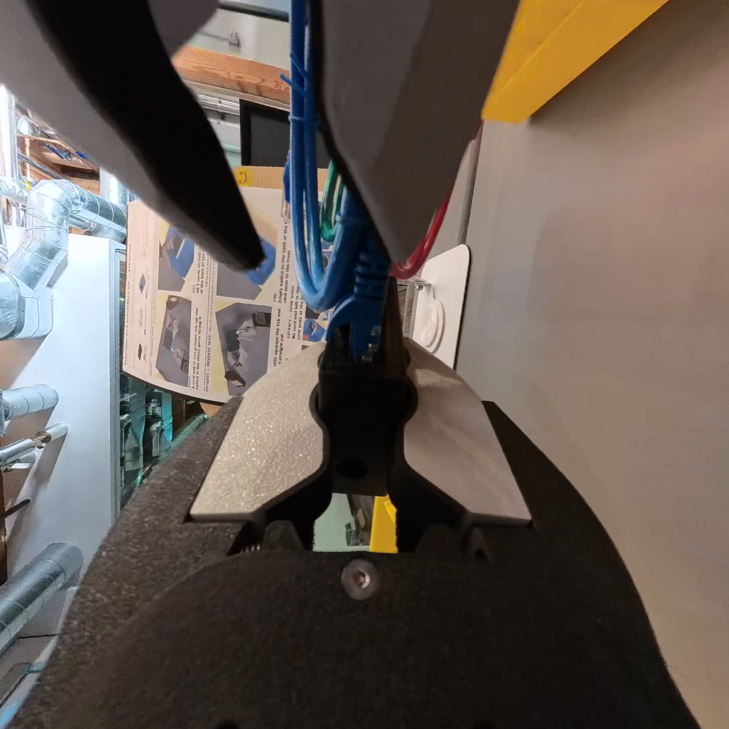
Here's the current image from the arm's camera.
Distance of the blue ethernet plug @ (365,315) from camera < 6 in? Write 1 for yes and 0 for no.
1
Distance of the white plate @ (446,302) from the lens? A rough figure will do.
17 in.
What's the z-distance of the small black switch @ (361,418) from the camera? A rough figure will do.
4 in.
